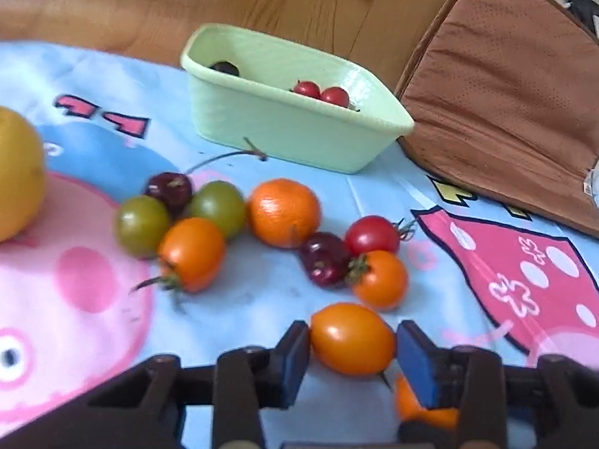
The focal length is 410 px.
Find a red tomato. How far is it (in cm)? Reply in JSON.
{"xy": [372, 235], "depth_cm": 21.2}
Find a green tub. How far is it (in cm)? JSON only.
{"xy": [289, 123], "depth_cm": 25.0}
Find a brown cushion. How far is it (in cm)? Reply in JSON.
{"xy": [519, 101], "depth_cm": 47.8}
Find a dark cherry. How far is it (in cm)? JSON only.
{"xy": [169, 191], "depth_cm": 17.4}
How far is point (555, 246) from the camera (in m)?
0.36
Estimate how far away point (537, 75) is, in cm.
44.9
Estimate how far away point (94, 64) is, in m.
0.27
